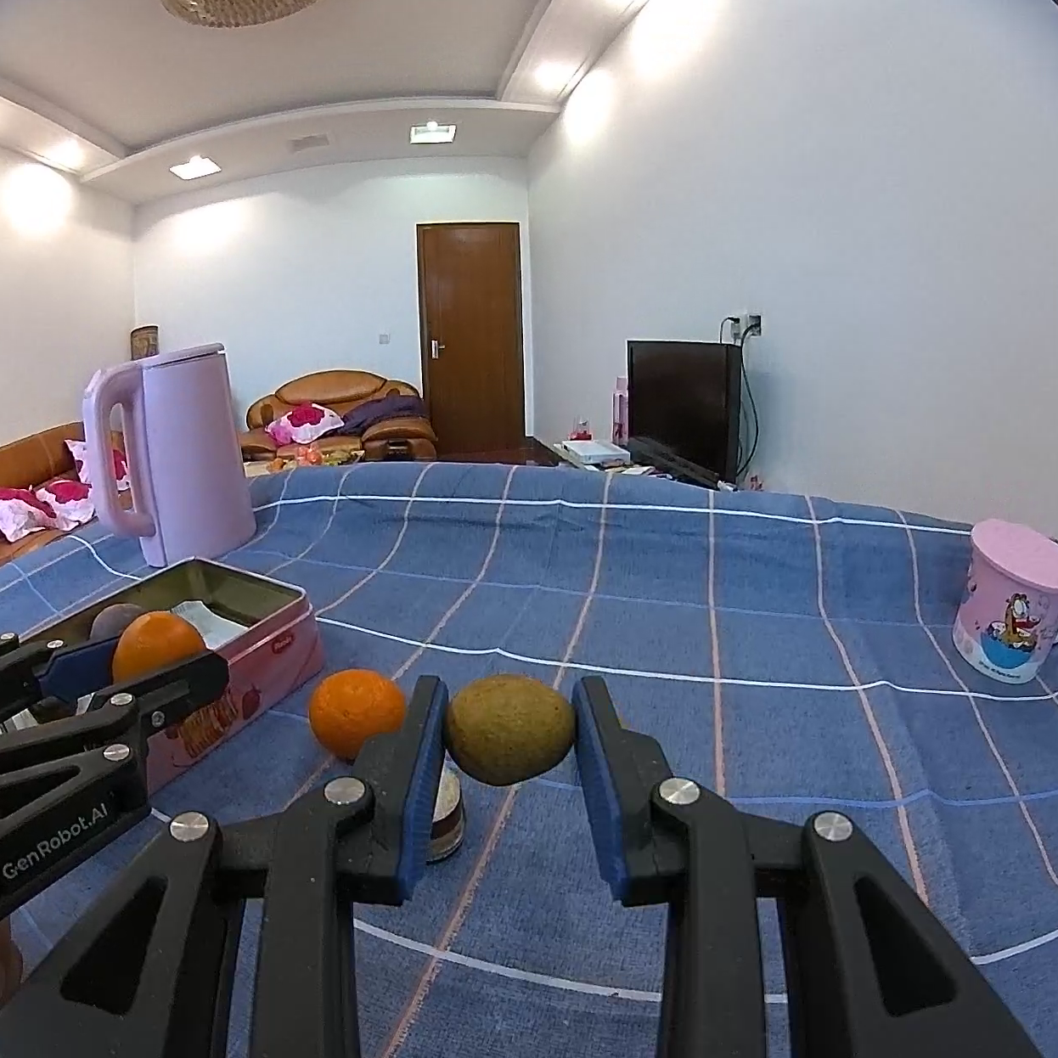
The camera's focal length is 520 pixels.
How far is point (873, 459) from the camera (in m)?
1.07
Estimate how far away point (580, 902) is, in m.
0.15
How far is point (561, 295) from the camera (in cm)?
330.4
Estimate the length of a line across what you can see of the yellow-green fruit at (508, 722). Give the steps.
Physical size ≈ 2.4 cm
Edges: (493, 676), (527, 778)
Size in pixels = √((527 − 493)² + (778 − 676)²) = 108 px
